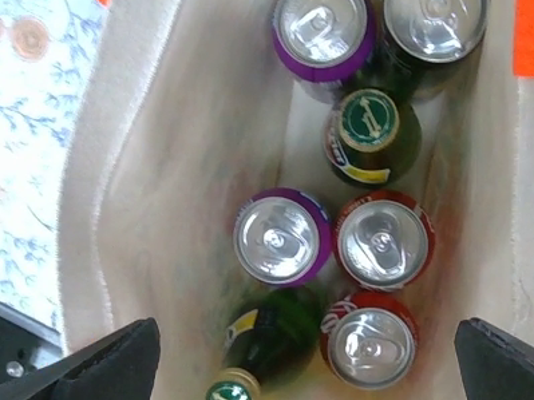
Find the real distance, not the image one, between the beige bag at (x=196, y=121) and the can at (x=283, y=228).
About 8.8 cm
What depth does the camera see the can at (x=283, y=228) at?
About 32.9 cm
Estimate the distance between the camera and the beige bag.
About 27.2 cm
How much distance separates the camera from the green-capped bottle at (x=271, y=343)?
About 32.7 cm
